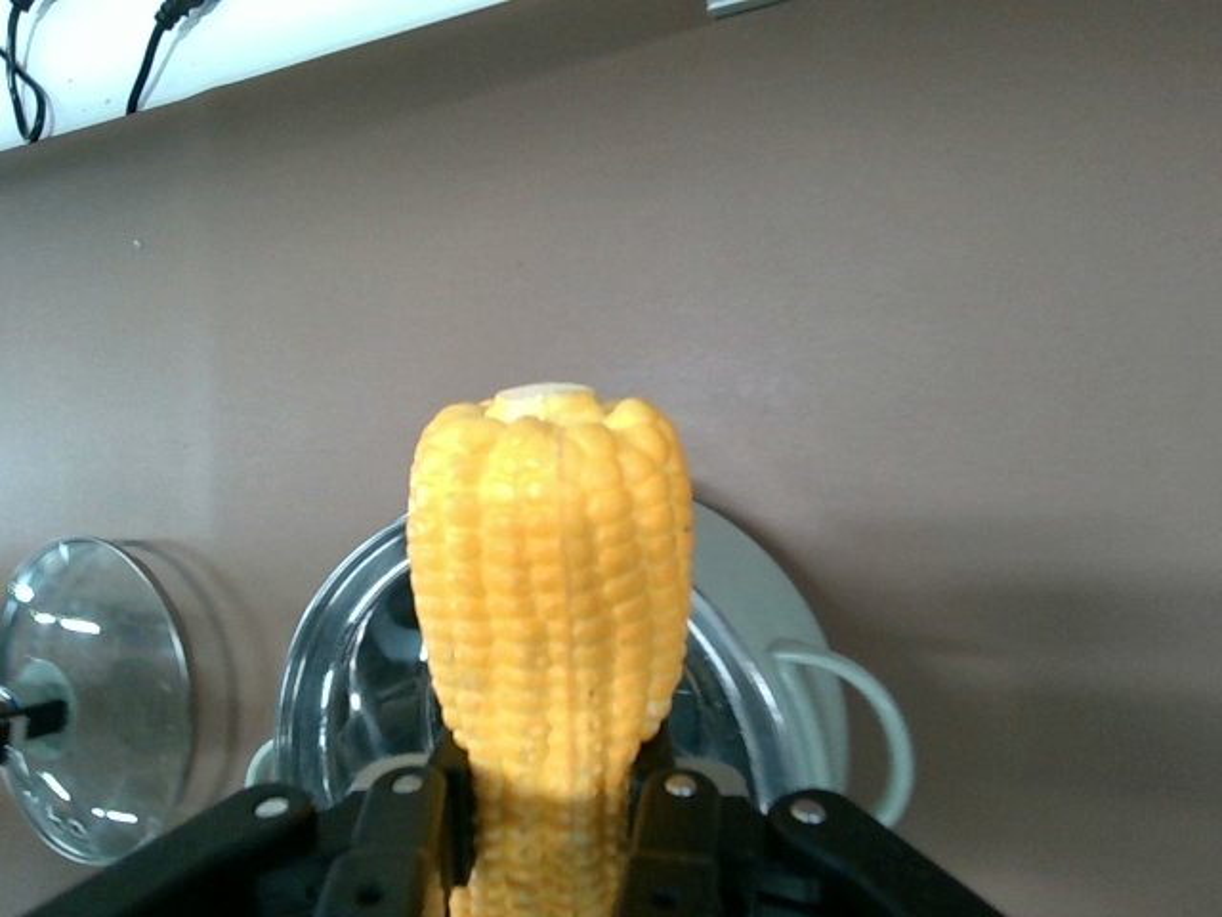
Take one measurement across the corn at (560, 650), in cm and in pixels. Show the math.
Real size: about 4.4 cm
Opposite edges: (428, 650), (684, 650)
Size in pixels = 684 - 428 = 256 px
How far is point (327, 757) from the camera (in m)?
0.34
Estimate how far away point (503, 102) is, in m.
0.45
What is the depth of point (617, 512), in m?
0.11
